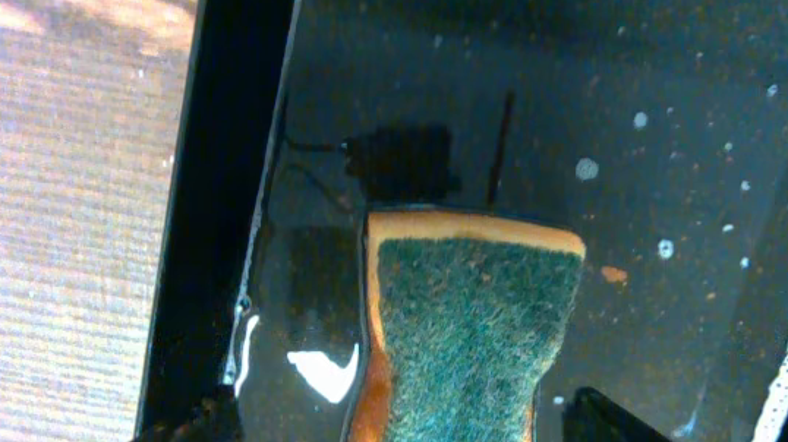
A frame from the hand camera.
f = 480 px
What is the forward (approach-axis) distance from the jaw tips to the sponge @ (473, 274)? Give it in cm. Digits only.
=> 2.7
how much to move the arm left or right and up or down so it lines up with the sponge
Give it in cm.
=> right: 1.7, then up: 1.7
